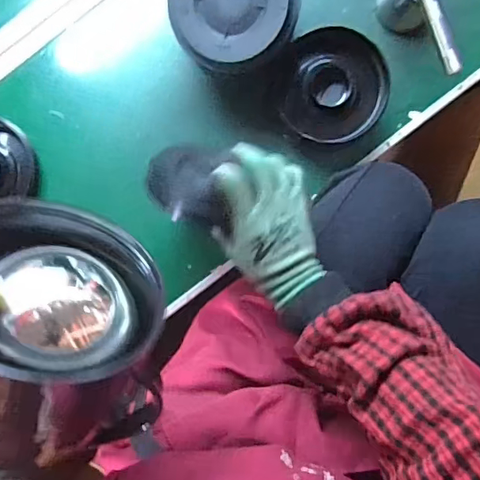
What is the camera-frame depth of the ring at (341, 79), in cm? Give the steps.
Edge pixels: (334, 26), (334, 146)
Actual size parallel to the image plane ≈ 13.5 cm
Apparent size = 146 − 26 = 120 px
Focal length ≈ 490 px
Distance = focal length × actual size ÷ apparent size = 490 × 13.5 ÷ 120 = 55.1 cm
